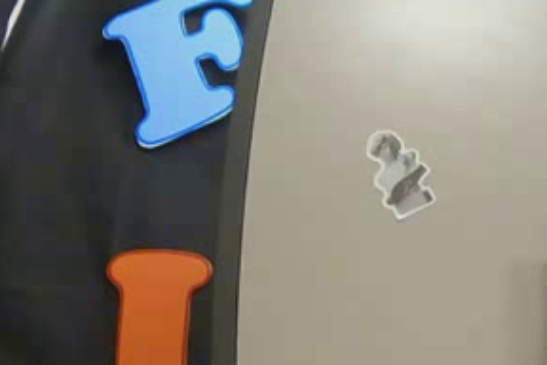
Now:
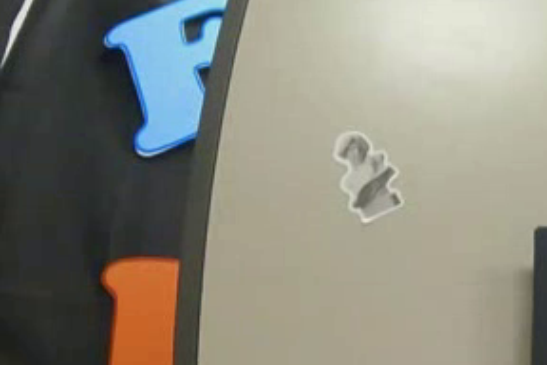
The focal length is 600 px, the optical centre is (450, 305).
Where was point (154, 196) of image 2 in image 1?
[157, 188]
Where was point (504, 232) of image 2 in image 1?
[533, 228]
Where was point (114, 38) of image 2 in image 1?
[113, 30]
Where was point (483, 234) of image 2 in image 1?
[512, 229]
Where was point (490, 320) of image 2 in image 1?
[520, 312]
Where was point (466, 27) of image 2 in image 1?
[490, 28]
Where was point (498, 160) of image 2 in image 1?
[525, 159]
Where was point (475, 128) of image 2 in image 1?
[502, 127]
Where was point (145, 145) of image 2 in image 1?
[147, 137]
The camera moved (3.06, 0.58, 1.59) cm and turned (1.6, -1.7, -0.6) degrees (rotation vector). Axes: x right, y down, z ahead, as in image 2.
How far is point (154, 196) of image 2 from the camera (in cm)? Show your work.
In image 1: (157, 188)
Lens distortion: too large to triangulate
Depth: about 74.1 cm
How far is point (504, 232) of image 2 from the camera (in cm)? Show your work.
In image 1: (533, 228)
Lens distortion: too large to triangulate
Depth: about 35.3 cm
